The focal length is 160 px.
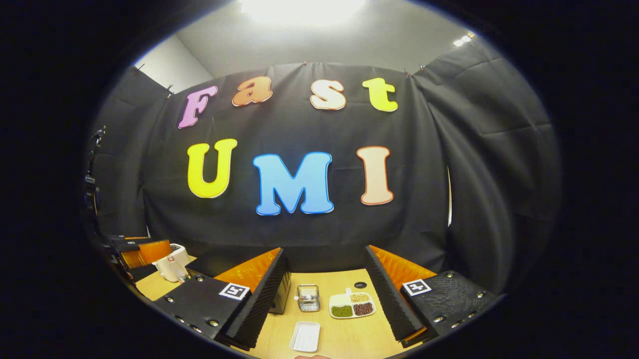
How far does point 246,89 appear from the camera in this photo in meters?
0.682

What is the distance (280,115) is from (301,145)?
20.8 centimetres

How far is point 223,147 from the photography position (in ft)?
2.144

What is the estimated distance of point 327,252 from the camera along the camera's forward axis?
67.9 centimetres

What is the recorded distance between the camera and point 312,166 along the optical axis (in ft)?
2.325

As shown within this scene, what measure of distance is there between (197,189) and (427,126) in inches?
50.91

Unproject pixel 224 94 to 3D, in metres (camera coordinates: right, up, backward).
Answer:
(-0.551, 0.581, -0.664)

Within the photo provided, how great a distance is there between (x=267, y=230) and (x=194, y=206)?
0.419m

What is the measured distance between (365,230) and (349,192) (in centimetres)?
21.6

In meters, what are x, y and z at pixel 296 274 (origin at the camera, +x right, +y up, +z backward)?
(-0.112, -0.483, -0.624)

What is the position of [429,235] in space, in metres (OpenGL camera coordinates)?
(0.570, -0.311, -0.653)

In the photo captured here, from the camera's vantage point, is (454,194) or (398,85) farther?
(398,85)

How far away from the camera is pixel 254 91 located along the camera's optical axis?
2.253 feet

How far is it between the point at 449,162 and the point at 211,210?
4.086 feet

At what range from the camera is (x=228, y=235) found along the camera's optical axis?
0.642 meters

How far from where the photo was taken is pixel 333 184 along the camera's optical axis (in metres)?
0.712

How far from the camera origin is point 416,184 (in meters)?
0.709

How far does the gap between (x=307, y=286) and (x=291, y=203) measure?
0.403 m

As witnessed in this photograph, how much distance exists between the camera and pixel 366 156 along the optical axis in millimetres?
732
